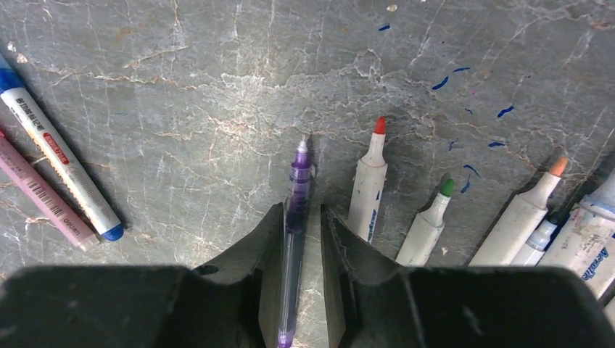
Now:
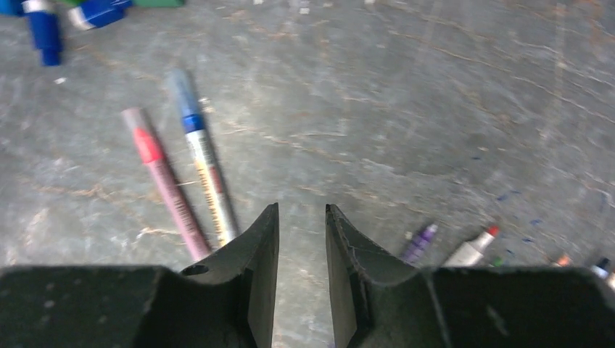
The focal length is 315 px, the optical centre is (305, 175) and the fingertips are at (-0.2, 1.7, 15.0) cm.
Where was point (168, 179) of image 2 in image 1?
[14, 158]
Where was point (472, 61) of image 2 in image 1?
out of view
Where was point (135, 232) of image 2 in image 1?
[21, 224]
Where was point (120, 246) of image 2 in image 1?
[15, 240]
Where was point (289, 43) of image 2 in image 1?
out of view
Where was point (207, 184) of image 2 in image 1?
[47, 155]
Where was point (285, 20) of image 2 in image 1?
out of view
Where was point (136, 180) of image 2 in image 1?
out of view
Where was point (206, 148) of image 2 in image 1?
[29, 110]
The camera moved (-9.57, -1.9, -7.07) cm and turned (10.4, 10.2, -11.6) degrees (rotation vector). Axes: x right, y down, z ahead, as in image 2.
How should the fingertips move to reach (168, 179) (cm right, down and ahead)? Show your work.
Same point in image 1: (14, 158)
Lens distortion: small
Corrected for the turn = (14, 158) rotated by (-10.4, -10.2, 11.6) degrees = (-101, 141)
Shift in x = -101 - 168 = -269 px
Pixels from centre = -101 - 305 = -406 px
Depth = (focal length * move right - pixels from centre * move ahead) / shift = (315 * (-9.57) - (-406) * (-7.07)) / (-269) = (-3014.55 - 2870.42) / (-269) = -5884.97 / (-269) = 21.9 cm
Right of the camera = (x - centre x) * depth / focal length = (168 - 305) * 21.9 / 315 = -9.5 cm
Down from the camera = (y - centre y) * depth / focal length = (179 - 175) * 21.9 / 315 = 0.3 cm
From the fingertips = (right, down, depth) - fingertips = (-9.5, 0.3, 21.9) - (-0.2, 1.7, 15.0) = (-9.3, -1.4, 6.9) cm
Would closing now pinch that exact spot? no
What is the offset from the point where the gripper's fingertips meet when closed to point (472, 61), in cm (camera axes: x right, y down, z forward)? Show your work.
Same point in image 1: out of view, so can't triangulate
Estimated depth ~ 19.9 cm
Right of the camera = (x - centre x) * depth / focal length = (472 - 305) * 19.9 / 315 = 10.6 cm
Down from the camera = (y - centre y) * depth / focal length = (61 - 175) * 19.9 / 315 = -7.2 cm
From the fingertips = (right, down, depth) - fingertips = (10.6, -7.2, 19.9) - (-0.2, 1.7, 15.0) = (10.8, -8.9, 4.9) cm
Would closing now pinch that exact spot? no
